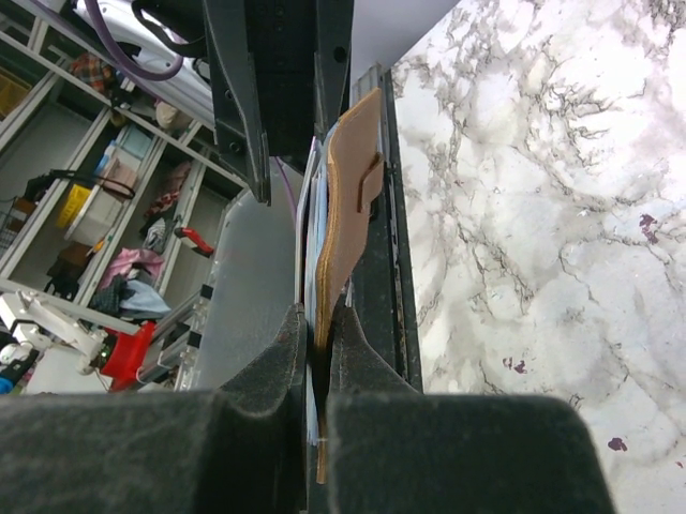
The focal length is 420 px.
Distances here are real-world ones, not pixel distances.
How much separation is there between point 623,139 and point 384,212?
0.277 meters

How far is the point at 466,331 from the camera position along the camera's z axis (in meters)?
0.366

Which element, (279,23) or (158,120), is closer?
(279,23)

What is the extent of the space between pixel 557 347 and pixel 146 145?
2826mm

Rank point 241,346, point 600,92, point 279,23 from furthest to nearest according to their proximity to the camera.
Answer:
point 241,346 → point 600,92 → point 279,23

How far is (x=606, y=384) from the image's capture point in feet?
0.870

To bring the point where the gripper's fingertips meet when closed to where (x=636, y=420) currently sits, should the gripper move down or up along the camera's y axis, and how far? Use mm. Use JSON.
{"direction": "down", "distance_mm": 75}

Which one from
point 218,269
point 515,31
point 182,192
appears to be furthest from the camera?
point 182,192

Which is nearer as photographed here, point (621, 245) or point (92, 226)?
point (621, 245)

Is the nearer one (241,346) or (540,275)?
(540,275)

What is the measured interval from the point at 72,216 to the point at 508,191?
2307 millimetres

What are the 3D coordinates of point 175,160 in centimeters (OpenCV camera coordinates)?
(-120.7, -70.6, 295.0)

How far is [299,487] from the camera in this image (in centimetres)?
6.8

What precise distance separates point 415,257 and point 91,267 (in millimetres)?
2084

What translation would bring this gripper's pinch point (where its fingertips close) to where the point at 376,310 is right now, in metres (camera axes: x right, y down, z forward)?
(0.040, 0.037, 0.324)

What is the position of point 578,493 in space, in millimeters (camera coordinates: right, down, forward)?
(16, 16, 29)

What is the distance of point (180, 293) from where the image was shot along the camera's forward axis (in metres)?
2.290

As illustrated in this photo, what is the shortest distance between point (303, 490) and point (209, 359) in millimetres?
757

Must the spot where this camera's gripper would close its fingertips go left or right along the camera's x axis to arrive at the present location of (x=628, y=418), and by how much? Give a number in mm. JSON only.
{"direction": "right", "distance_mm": 175}

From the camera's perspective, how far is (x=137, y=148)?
2.571 m

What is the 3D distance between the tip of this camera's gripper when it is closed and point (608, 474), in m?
0.214

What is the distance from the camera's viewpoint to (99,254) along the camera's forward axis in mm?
2096

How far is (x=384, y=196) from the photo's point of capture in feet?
1.846

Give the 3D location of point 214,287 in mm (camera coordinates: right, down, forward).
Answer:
(-292, 61, 931)

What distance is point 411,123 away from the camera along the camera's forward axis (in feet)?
1.958

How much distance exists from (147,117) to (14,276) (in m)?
1.155

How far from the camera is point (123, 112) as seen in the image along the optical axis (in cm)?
243.6
